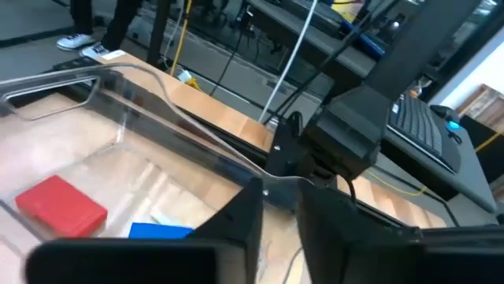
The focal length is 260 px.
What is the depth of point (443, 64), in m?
2.818
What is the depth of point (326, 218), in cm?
7.0
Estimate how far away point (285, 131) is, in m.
0.464
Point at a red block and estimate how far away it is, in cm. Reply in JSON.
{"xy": [61, 207], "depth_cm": 22.3}
